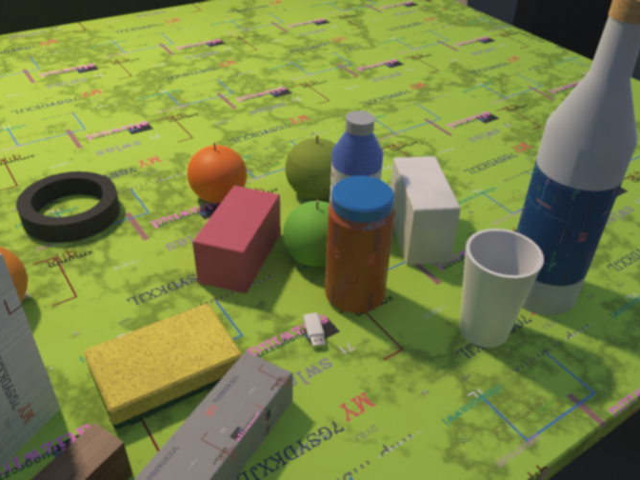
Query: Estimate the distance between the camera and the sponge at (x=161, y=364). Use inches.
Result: Approximately 20.9 in.
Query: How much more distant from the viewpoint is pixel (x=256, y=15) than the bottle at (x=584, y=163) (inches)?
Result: 29.1 in.
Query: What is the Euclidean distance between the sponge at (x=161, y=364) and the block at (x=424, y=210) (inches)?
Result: About 11.4 in.
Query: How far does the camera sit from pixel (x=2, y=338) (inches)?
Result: It's 17.5 in away.
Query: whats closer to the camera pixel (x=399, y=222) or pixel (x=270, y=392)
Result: Pixel (x=270, y=392) is closest.
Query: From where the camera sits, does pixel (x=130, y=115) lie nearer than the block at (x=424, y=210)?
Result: no
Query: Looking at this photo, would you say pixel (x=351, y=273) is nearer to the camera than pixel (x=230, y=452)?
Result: no
